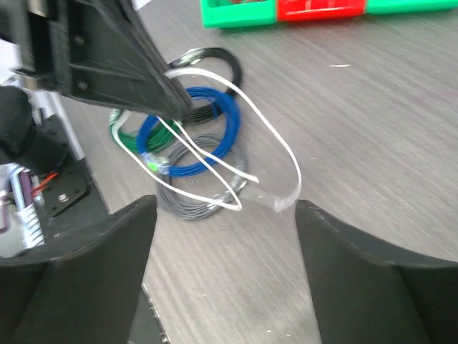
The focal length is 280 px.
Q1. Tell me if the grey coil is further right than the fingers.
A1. No

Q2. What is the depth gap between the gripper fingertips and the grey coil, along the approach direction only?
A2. 4.4 in

